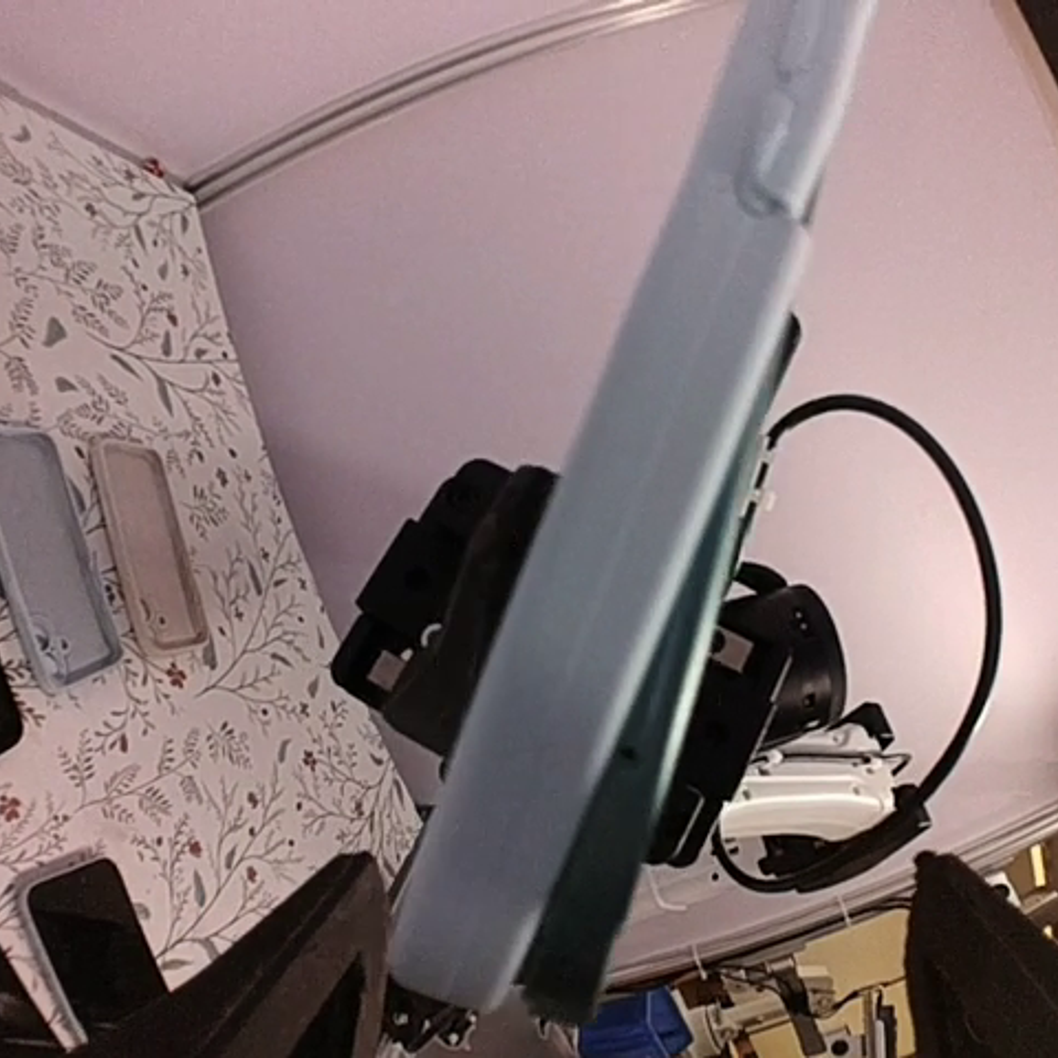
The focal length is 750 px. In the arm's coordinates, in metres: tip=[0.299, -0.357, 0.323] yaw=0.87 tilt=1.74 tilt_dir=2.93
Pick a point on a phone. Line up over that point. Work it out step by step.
Phone: at (80, 915)
Where the gripper would land: left of the picture
Offset right in the picture: about 0.023 m
Offset up in the picture: about 0.171 m
Picture right, in the arm's axes = (cos(yaw), sin(yaw)) = (cos(0.87), sin(0.87)) = (0.645, 0.764)
Picture up, in the arm's axes = (-sin(yaw), cos(yaw)) = (-0.764, 0.645)
Move = offset right * picture right + offset up * picture up = 0.023 * (0.645, 0.764) + 0.171 * (-0.764, 0.645) = (-0.116, 0.128) m
Goal = tip + move = (0.299, -0.357) + (-0.116, 0.128) = (0.183, -0.229) m
Distance to move = sqrt((-0.116)^2 + 0.128^2) = 0.173 m
Lined up to begin with (within 0.02 m)? 0.173 >= 0.02, so no
